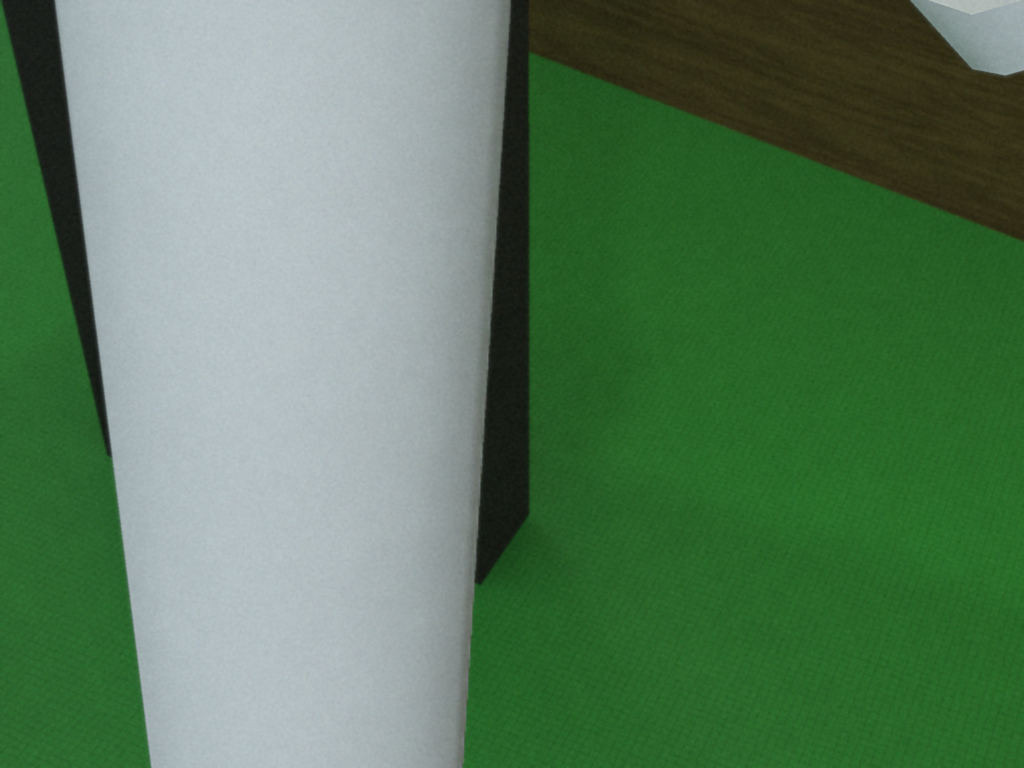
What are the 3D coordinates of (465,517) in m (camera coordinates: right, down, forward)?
(-0.008, 0.022, 0.250)

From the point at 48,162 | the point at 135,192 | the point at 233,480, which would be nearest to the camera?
the point at 135,192

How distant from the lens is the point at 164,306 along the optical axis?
0.679 feet

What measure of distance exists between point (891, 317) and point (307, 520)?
8.049 ft

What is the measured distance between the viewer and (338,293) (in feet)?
0.666

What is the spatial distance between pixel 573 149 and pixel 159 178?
2889 millimetres

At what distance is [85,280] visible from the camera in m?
2.083

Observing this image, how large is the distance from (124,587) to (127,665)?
0.478 feet

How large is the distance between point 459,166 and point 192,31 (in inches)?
1.66

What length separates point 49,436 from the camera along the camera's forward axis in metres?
2.347

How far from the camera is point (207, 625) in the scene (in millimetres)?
242

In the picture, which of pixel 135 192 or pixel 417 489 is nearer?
pixel 135 192

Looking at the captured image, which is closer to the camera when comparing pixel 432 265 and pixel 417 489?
pixel 432 265

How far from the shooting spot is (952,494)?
7.301 ft

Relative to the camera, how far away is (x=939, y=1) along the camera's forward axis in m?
0.331

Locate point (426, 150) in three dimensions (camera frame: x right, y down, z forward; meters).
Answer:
(-0.011, -0.031, 0.197)

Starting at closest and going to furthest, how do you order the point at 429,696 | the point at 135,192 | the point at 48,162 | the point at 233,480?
the point at 135,192 < the point at 233,480 < the point at 429,696 < the point at 48,162

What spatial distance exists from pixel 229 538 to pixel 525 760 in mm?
1684

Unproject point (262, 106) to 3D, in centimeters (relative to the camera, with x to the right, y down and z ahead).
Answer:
(-3.1, -3.4, 18.5)

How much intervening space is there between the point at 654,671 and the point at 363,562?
177.5 cm

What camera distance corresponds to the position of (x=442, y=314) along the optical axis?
217 millimetres

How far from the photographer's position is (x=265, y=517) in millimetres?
225

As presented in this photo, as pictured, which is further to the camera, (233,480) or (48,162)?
(48,162)
